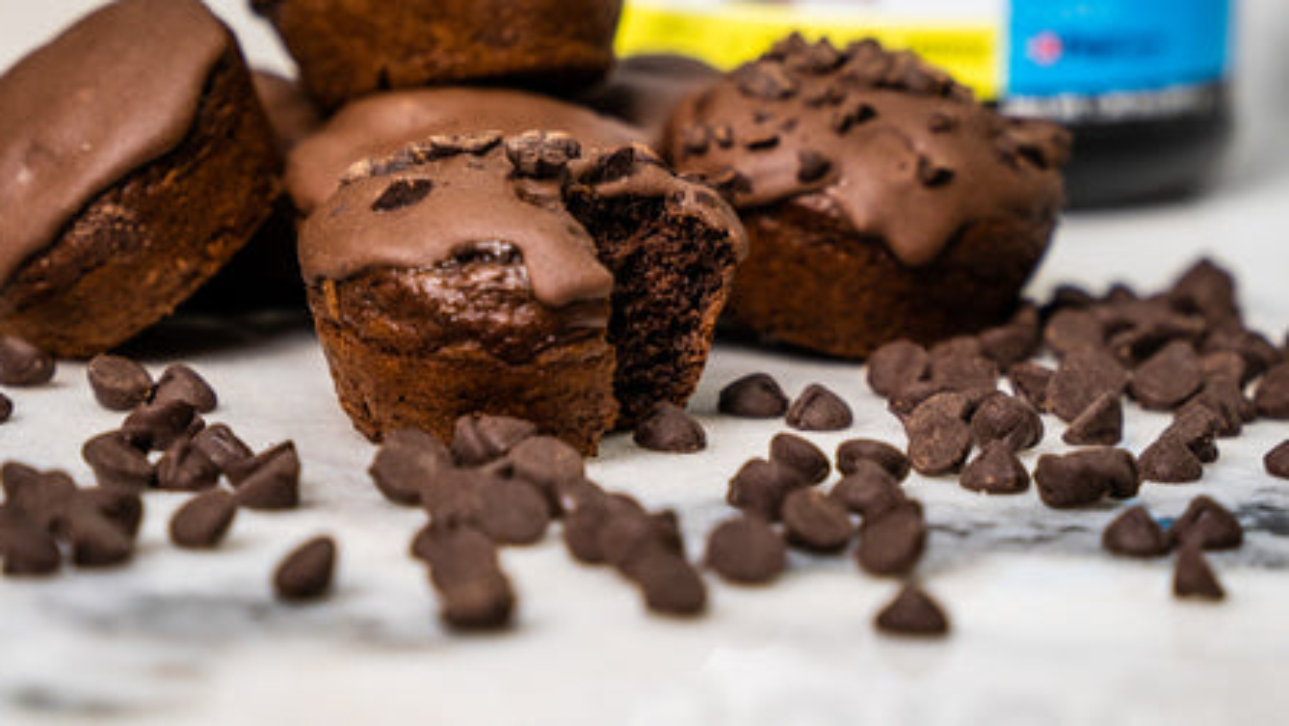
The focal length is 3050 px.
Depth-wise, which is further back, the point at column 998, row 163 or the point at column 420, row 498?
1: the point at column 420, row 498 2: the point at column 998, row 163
2

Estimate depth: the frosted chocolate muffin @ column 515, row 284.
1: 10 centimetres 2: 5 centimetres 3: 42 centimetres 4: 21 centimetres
3

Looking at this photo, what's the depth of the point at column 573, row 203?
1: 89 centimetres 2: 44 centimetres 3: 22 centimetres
2

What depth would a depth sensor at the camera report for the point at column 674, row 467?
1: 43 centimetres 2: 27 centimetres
1

